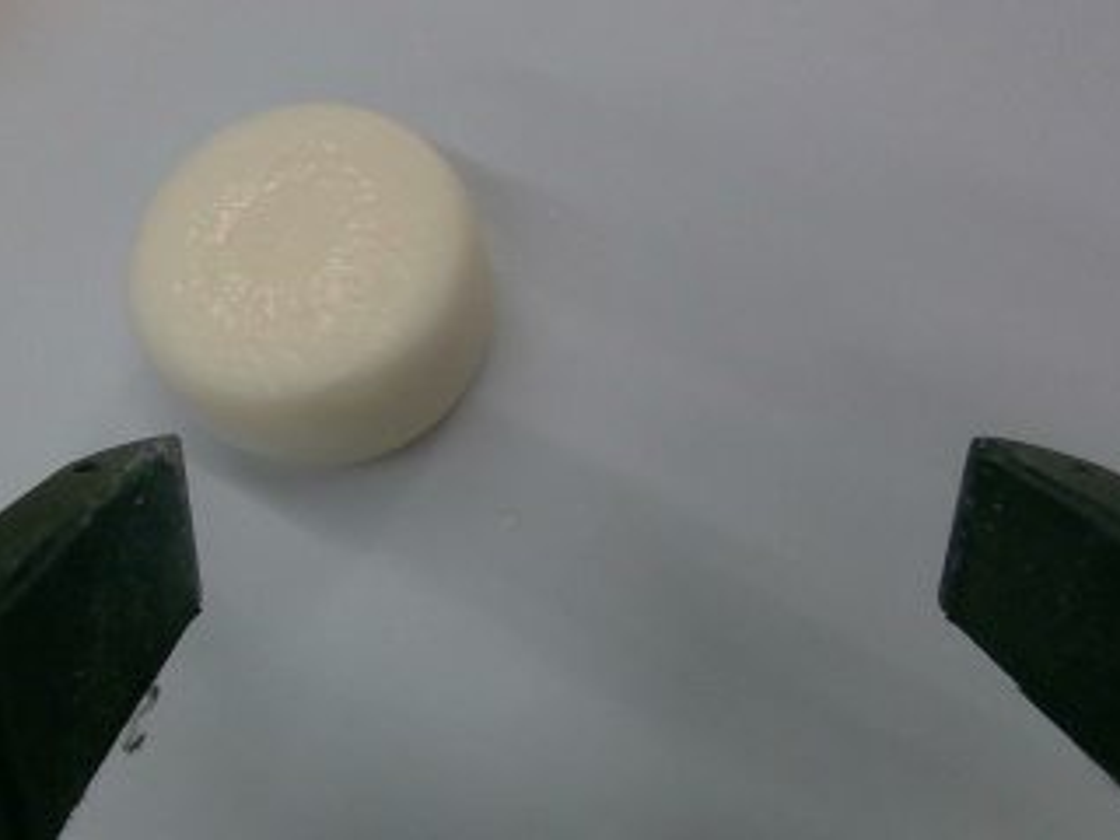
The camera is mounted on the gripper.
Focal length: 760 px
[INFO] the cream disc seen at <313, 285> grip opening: 0.066 meters
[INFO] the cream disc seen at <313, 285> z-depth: 0.128 meters
